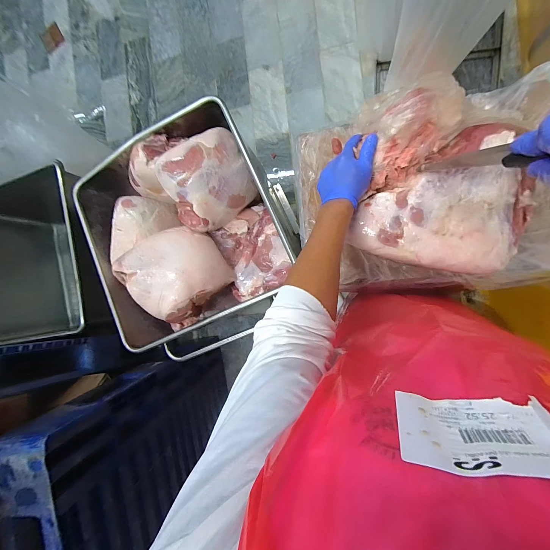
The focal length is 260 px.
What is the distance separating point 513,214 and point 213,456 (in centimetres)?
54.6

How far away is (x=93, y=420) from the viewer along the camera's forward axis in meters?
0.728

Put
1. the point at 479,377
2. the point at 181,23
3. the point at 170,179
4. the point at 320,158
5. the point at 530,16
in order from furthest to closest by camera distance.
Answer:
1. the point at 181,23
2. the point at 530,16
3. the point at 170,179
4. the point at 320,158
5. the point at 479,377

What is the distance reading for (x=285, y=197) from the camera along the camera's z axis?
3.847 feet

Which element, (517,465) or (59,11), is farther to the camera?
(59,11)

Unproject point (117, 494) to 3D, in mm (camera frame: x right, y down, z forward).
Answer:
(-444, 619, 727)

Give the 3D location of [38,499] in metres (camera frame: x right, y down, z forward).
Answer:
(-0.556, 0.527, 0.604)

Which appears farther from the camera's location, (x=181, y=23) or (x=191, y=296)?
(x=181, y=23)

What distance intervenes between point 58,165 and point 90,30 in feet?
3.872

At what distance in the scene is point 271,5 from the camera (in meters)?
1.337

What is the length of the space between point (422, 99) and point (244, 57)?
4.586 ft

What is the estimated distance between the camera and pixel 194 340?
1.593m

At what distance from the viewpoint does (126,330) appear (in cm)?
90.4

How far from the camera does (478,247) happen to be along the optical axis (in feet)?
1.435

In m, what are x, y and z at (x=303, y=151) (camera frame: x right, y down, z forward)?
(0.073, -0.315, 0.658)

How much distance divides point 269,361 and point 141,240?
2.559 feet

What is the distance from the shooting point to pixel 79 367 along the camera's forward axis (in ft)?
3.538

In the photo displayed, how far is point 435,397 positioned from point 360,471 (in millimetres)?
77

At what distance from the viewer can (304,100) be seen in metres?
1.357

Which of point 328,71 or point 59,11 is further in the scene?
point 59,11

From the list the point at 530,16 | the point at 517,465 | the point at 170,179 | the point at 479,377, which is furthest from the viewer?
the point at 530,16

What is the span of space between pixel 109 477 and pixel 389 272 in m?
0.944

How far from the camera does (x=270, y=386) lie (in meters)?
0.259
